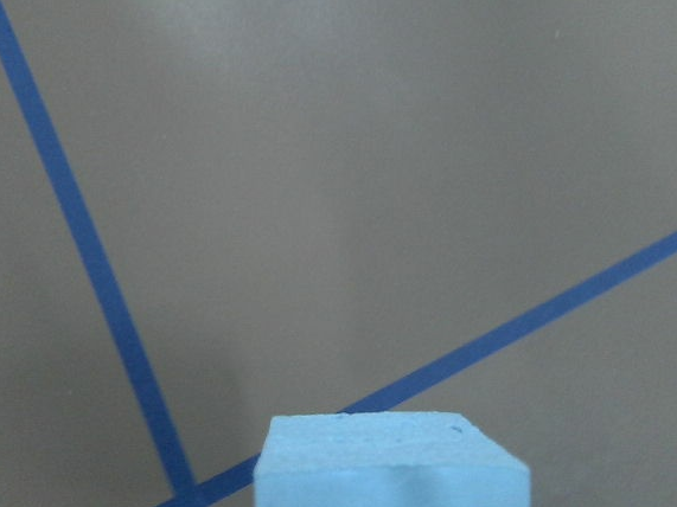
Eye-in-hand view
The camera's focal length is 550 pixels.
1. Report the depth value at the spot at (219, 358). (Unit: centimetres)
about 24 cm
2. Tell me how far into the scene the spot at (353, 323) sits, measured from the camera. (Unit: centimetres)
about 26 cm
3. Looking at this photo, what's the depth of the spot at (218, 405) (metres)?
about 0.24 m
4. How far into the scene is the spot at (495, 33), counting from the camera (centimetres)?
about 29 cm
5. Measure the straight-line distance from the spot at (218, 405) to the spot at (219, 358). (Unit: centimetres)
about 2 cm
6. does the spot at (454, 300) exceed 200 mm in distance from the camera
yes
